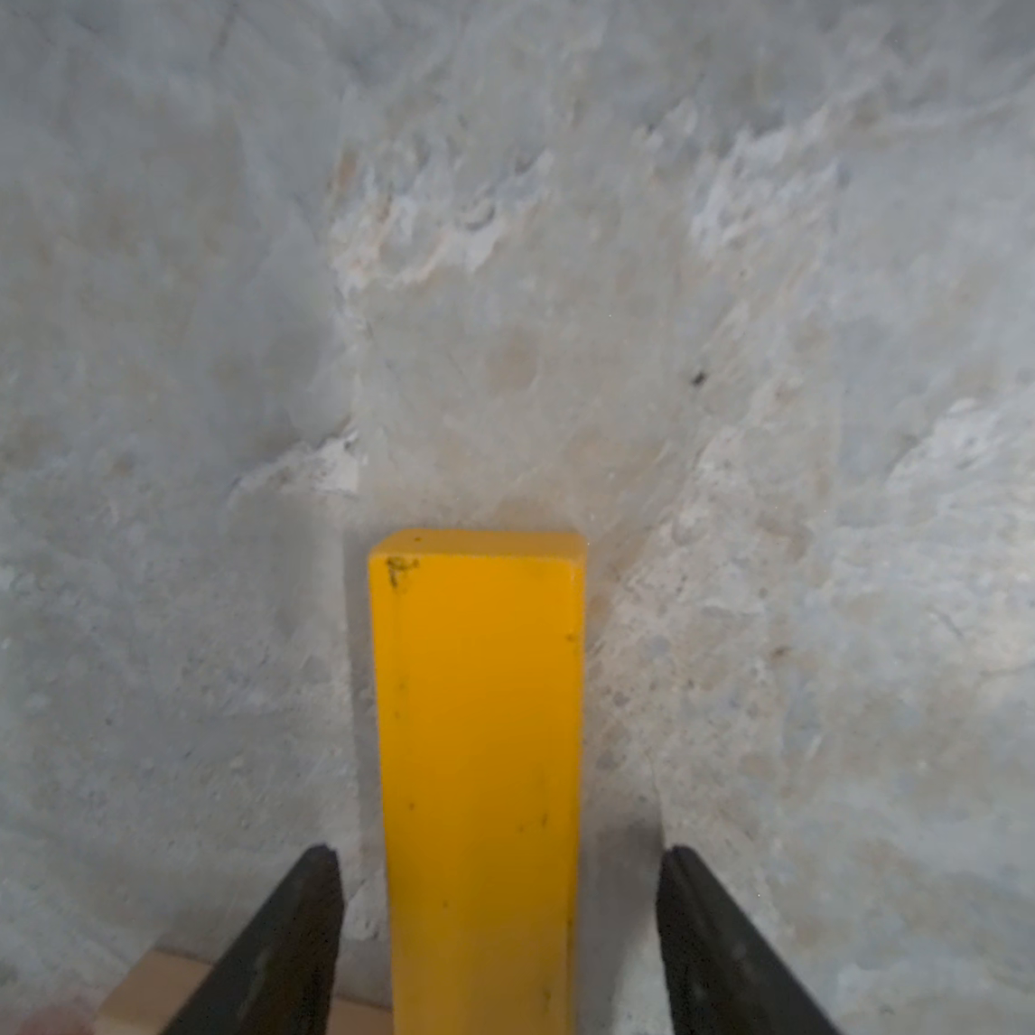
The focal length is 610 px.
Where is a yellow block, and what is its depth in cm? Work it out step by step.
Pixel: (475, 597)
Endpoints: (382, 793), (578, 797)
Apparent span = √((578 − 382)² + (797 − 793)²) = 196 px
Real span ≈ 2.8 cm
Depth = focal length × real span ÷ apparent span = 610 × 2.8 ÷ 196 = 8.7 cm
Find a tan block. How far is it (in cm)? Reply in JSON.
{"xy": [163, 981], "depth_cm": 11.8}
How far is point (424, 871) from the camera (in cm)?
8.9
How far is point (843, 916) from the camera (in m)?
0.097
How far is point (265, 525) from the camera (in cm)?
10.1
